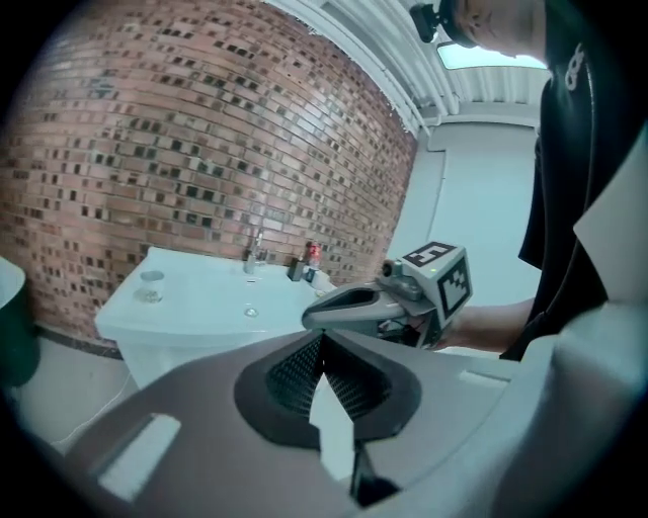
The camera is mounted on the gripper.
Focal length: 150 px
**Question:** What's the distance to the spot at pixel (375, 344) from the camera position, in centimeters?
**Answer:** 8.1 centimeters

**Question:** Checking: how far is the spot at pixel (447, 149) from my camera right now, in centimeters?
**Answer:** 120.9 centimeters

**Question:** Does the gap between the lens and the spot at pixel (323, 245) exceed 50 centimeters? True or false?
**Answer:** True

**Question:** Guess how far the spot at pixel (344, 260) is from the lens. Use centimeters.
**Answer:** 129.2 centimeters

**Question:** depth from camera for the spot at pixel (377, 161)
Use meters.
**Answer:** 1.148 meters

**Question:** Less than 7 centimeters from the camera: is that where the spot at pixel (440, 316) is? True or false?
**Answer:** False

